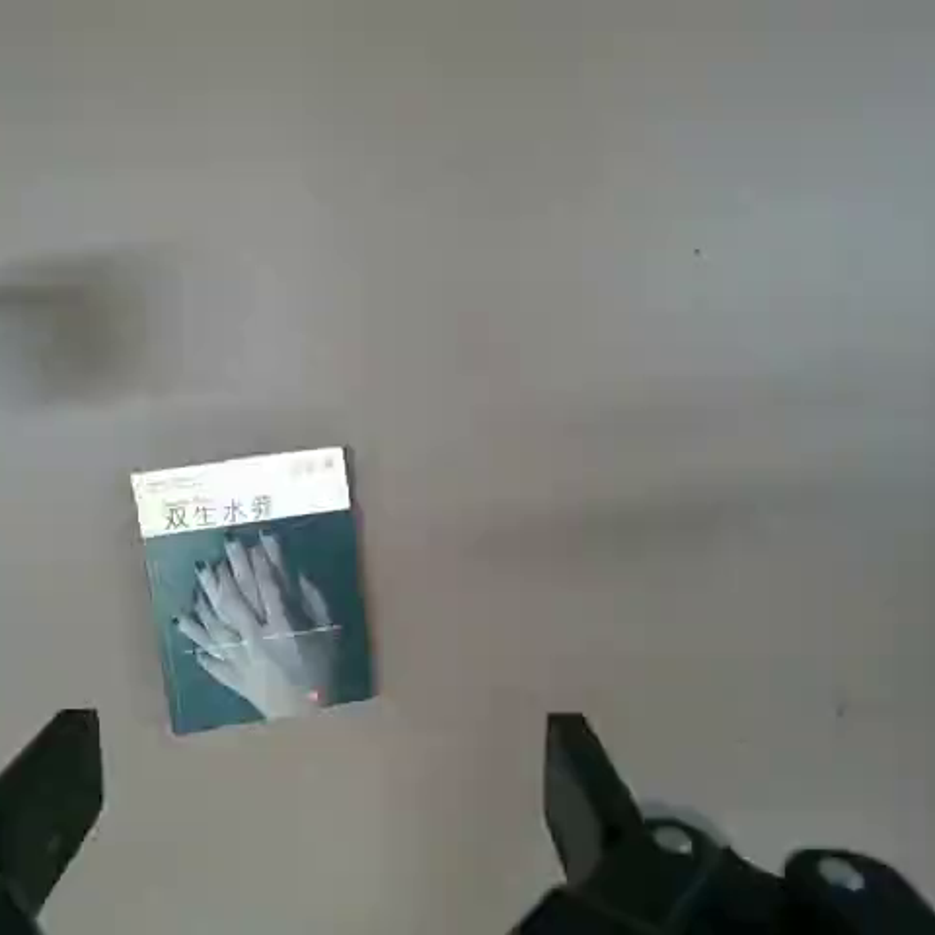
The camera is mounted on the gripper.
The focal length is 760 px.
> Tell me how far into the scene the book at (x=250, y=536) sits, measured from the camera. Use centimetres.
That's 59.3 centimetres.
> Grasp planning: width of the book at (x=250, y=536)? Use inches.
Just about 6.4 inches.
